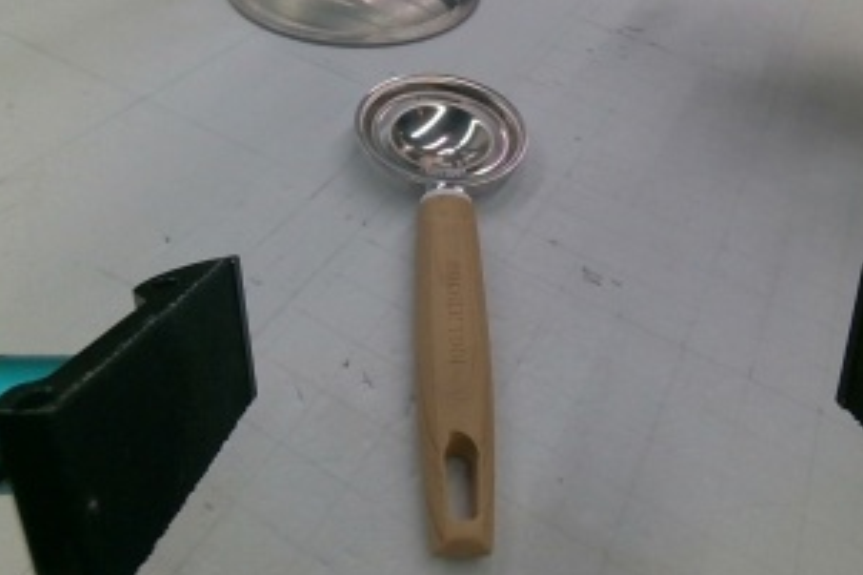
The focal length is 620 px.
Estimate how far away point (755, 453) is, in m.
0.20
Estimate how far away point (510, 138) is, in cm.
27.4
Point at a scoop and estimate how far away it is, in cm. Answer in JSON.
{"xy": [438, 127], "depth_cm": 27.3}
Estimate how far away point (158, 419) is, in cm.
6.9
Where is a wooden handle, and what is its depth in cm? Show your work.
Location: (450, 304)
Edges: (417, 375), (488, 371)
Size in the image = sqrt((488 - 417)^2 + (375 - 371)^2) = 71 px
Physical size ≈ 2.1 cm
Distance from the camera = focal length * physical size / size in the image = 620 * 2.1 / 71 = 18.3 cm
